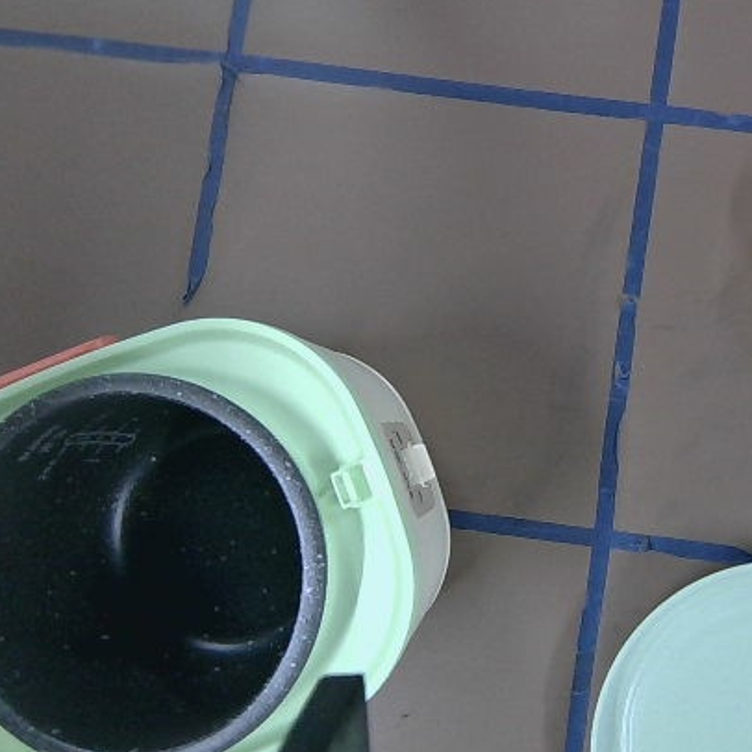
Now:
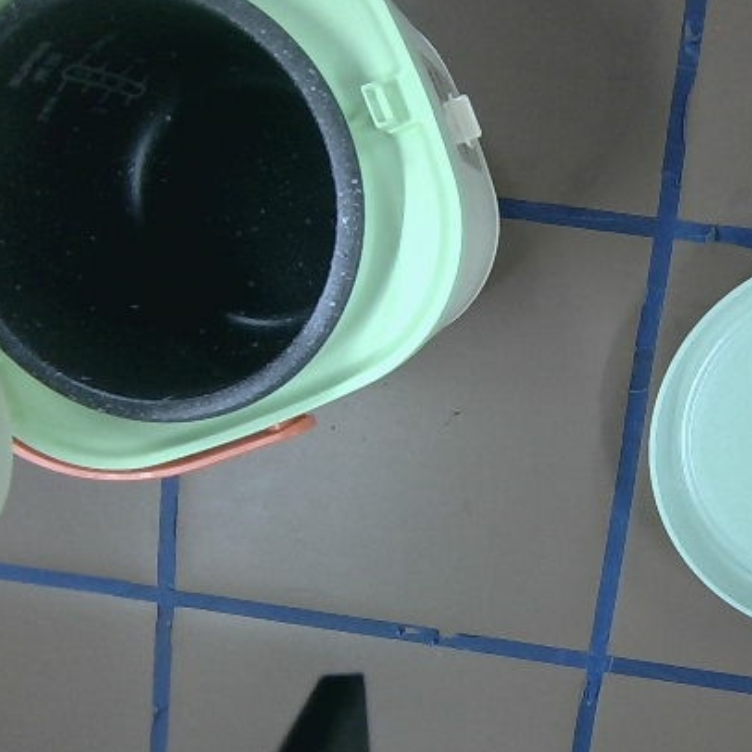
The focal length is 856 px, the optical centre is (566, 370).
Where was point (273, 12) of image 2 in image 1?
[258, 408]
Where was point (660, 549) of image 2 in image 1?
out of view
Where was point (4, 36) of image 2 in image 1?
[22, 427]
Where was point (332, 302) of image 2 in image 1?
[293, 663]
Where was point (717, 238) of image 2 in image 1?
[650, 547]
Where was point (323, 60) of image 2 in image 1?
[297, 445]
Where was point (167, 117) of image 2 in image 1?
[152, 458]
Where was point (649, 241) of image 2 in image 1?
[588, 550]
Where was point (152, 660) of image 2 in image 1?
out of view
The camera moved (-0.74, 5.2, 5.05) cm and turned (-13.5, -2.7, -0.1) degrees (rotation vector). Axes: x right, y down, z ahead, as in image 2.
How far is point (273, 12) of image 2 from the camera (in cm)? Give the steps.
Same point in image 1: (258, 408)
Lens distortion: small
Corrected for the turn = (258, 408) rotated by (13.5, 2.7, 0.1) degrees = (298, 205)
Disparity in y = 205 - 12 = 193 px
Pixels from centre = 205 - 370 = -165 px
Depth = (focal length * move down - pixels from centre * move ahead) / disparity = (856 * 5.2 - (-165) * 5.05) / 193 = (4451.2 - (-833.25)) / 193 = 5284.45 / 193 = 27.4 cm
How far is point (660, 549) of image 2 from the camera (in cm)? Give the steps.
Same point in image 1: out of view, so can't triangulate
Estimated depth ≈ 46.5 cm
